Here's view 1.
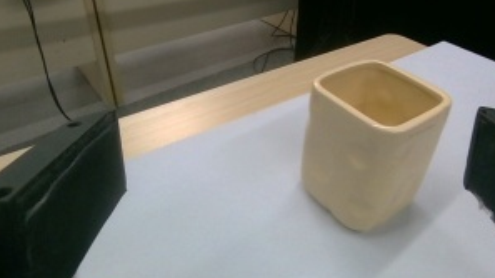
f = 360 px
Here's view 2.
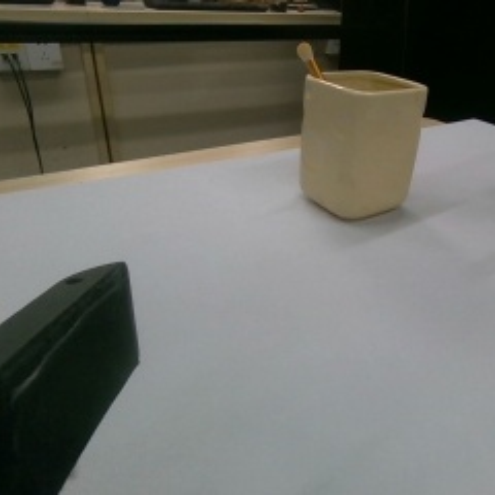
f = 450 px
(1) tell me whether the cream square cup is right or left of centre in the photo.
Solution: right
